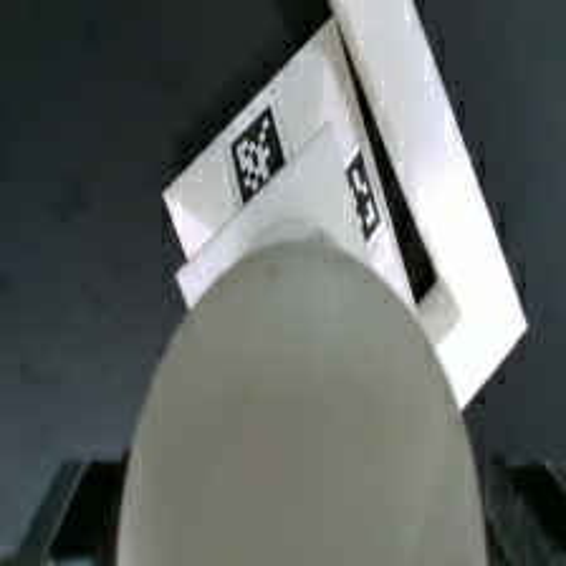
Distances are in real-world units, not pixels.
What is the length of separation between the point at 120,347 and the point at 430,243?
0.145m

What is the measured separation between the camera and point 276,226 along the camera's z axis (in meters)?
0.119

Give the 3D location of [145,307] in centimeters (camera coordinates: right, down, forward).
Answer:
(-6.8, 0.8, 19.1)

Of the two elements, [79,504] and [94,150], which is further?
[94,150]

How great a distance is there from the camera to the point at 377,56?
143 mm

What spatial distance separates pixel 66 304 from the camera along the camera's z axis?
192mm

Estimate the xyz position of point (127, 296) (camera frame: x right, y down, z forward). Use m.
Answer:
(-0.076, 0.005, 0.191)

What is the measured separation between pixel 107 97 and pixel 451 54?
15.0cm

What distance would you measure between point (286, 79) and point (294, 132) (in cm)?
1.4

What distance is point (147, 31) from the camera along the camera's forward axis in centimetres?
17.2

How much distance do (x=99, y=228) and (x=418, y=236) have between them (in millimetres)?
146

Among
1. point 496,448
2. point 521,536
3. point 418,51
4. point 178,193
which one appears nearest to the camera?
point 521,536

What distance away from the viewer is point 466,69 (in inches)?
6.80

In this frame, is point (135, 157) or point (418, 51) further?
point (135, 157)

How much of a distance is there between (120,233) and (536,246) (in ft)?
0.632

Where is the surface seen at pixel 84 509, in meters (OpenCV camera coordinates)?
(-0.043, 0.027, 0.084)

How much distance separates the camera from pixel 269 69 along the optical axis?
0.568ft

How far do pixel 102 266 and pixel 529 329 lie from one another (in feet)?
0.666

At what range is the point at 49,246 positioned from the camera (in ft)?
0.615

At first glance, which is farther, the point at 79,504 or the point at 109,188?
the point at 109,188

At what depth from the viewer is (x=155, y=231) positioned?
185 millimetres

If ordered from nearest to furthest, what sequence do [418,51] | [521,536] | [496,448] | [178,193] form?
1. [521,536]
2. [418,51]
3. [178,193]
4. [496,448]

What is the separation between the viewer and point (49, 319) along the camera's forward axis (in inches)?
7.60
